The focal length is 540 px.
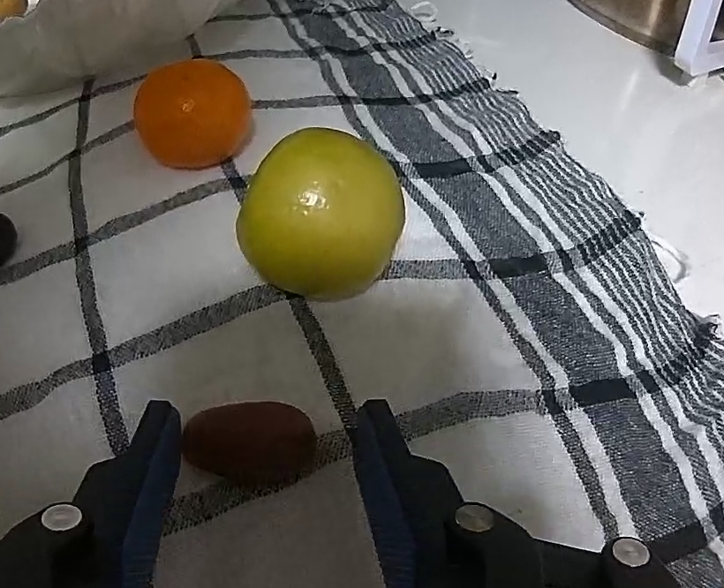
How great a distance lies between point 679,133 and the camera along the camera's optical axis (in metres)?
0.26

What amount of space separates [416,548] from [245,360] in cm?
8.6

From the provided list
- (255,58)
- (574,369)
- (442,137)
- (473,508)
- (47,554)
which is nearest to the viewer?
(47,554)

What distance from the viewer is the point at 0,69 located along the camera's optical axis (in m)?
0.19

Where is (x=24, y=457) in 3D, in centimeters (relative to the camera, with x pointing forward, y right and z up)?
(12.0, -8.8, -4.5)

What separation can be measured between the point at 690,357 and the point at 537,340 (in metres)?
0.06

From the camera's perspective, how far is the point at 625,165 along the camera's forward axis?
230 millimetres

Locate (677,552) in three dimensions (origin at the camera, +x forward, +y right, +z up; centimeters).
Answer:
(12.0, 9.0, -7.0)

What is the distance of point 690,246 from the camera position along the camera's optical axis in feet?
0.65

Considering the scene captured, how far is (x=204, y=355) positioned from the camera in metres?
0.15

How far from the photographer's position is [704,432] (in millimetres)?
142

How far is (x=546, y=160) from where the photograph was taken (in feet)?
0.69

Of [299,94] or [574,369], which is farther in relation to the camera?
[299,94]

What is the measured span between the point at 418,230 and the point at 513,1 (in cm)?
27.0

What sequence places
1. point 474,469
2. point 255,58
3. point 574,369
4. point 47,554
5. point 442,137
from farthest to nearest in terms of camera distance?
1. point 255,58
2. point 442,137
3. point 574,369
4. point 474,469
5. point 47,554

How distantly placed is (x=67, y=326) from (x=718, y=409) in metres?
0.21

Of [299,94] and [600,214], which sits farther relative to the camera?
[299,94]

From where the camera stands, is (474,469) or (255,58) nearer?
(474,469)

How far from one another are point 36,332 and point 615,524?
0.579 feet

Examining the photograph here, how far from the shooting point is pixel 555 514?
0.417 feet

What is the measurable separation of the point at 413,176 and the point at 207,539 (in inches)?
5.78

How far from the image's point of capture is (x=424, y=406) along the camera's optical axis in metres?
0.14

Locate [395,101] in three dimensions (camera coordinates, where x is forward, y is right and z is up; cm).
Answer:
(23.8, 1.7, 8.7)
